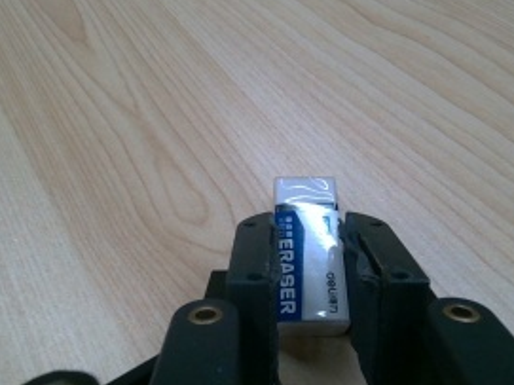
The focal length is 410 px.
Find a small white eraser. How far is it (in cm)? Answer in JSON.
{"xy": [310, 266], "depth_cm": 8.6}
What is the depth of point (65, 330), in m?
0.11
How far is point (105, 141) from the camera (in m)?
0.14
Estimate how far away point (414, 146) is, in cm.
14.1
